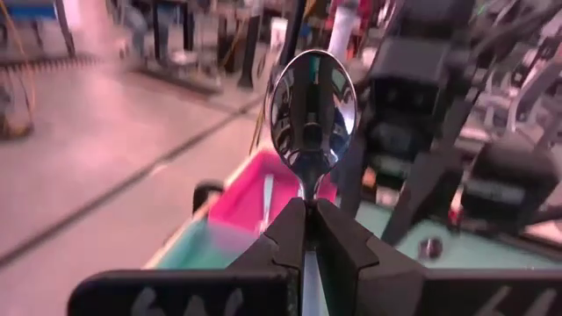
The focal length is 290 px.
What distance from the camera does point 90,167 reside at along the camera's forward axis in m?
1.97

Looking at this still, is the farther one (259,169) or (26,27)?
(26,27)

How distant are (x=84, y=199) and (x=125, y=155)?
525 millimetres

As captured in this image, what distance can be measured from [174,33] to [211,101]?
2134 mm

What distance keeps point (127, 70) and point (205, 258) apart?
159.05 inches

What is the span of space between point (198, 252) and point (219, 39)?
422.7 cm

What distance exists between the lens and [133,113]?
2.76m

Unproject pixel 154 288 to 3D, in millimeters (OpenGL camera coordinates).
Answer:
(-16, -16, -36)

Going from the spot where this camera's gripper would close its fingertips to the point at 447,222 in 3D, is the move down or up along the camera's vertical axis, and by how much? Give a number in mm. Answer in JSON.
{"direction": "down", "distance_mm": 111}

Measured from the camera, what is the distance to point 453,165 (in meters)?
0.18

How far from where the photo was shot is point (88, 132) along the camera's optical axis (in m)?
2.35

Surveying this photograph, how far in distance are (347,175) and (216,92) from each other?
3.60 m

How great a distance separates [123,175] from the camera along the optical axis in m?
1.94

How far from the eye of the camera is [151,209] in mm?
1722

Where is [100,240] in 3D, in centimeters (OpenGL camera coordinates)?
(-95.5, -41.4, -147.0)

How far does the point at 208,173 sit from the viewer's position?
2.13 meters

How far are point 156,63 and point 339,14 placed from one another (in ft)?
12.39

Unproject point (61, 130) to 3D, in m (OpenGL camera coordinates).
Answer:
(-1.820, 0.249, -2.310)

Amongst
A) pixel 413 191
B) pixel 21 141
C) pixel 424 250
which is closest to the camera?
pixel 413 191

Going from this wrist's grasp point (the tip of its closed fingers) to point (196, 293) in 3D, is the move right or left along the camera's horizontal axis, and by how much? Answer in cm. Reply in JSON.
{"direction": "left", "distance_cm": 2.1}

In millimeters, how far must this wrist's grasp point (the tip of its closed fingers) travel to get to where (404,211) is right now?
101

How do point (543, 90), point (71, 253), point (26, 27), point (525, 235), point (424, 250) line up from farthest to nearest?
point (26, 27) > point (543, 90) > point (71, 253) > point (525, 235) > point (424, 250)

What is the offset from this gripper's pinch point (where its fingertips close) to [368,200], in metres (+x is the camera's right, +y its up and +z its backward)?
(0.179, -0.070, -0.526)

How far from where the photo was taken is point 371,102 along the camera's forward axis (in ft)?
0.72

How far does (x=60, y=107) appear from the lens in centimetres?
261.9

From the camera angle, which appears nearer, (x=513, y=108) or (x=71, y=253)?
(x=71, y=253)

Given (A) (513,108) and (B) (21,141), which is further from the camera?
(A) (513,108)
